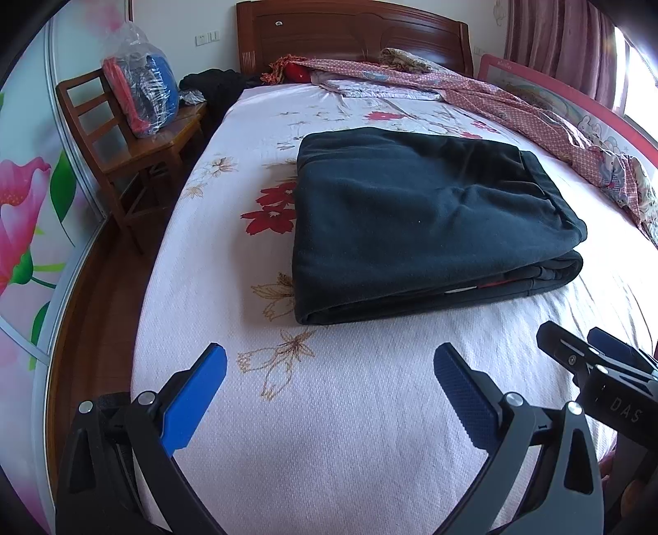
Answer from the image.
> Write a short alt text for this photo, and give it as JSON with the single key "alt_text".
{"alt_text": "A folded dark cloth lies on a bed with a white floral sheet, with black and blue grippers in the foreground."}
> which of the bedsheet at 350,433 and the point at 423,217 does the camera see from farther away
The point at 423,217.
> What is the Euclidean distance between the bedsheet at 350,433 and the spot at 474,222? I need it in inches.
6.8 inches.
> Using depth, how far is the spot at 401,331 from the point at 423,217? I need it in inches.
3.3 inches.
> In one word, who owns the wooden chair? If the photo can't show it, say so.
Unknown
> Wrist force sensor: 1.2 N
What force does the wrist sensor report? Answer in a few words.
1.2 N
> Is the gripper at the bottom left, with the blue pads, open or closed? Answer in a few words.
It is open.
